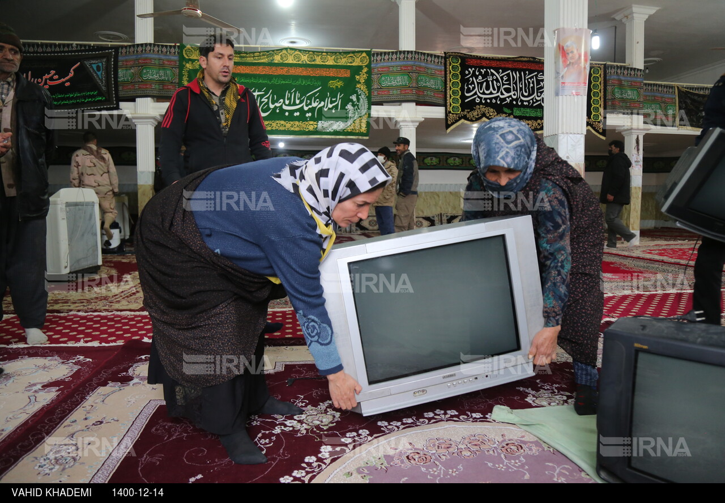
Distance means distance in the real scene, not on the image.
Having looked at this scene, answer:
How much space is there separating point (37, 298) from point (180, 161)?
1.14 m

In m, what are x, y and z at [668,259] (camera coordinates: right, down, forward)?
(3.49, 0.09, 5.61)

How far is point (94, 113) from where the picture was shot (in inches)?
333

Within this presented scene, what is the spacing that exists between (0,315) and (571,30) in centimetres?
509

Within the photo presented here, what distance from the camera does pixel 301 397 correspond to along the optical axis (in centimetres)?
183

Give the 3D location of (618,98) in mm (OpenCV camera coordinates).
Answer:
(4314, -2584, 8289)

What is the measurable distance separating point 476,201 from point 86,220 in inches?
174

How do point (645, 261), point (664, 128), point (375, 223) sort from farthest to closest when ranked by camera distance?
point (375, 223), point (664, 128), point (645, 261)

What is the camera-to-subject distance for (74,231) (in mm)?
4609

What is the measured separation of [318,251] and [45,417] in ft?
3.66

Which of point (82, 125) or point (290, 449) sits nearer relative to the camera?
point (290, 449)

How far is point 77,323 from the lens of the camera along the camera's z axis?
9.69 feet

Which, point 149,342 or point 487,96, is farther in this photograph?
point 487,96

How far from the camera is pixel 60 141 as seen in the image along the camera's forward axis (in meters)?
11.8

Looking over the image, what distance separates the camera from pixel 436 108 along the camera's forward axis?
8.17 metres

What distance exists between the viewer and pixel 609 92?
8.23 m

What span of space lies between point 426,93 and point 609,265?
4.03 metres

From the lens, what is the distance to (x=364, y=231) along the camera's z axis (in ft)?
37.3

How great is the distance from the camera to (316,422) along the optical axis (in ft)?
5.30

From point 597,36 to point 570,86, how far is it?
432 cm

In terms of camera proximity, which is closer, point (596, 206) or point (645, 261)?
point (596, 206)

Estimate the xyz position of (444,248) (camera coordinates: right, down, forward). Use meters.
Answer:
(0.26, -0.01, 1.55)

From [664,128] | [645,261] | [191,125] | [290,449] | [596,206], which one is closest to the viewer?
[290,449]
